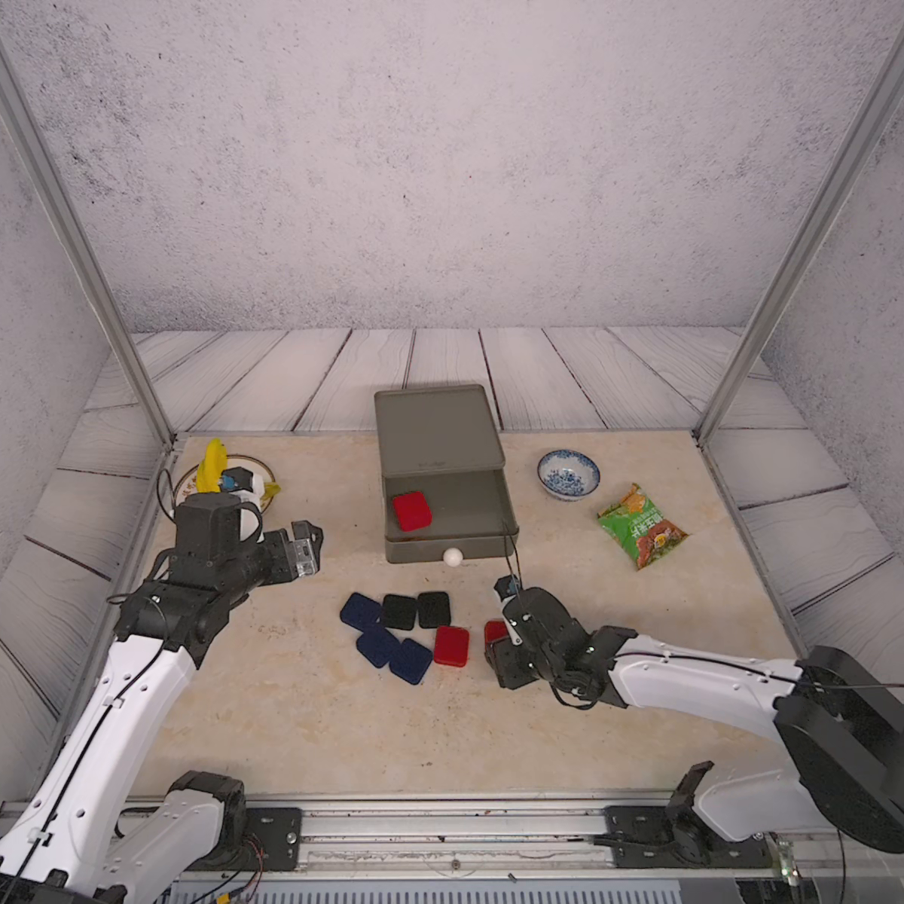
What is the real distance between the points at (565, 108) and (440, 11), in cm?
21.3
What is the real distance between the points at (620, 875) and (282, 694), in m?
0.517
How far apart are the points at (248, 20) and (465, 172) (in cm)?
34.9
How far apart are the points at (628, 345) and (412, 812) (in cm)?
89.8
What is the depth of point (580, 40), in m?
0.749
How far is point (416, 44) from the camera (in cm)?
75.0
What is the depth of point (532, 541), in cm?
106.6
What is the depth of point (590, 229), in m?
0.940
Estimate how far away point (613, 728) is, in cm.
84.2
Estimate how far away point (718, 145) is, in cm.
84.2
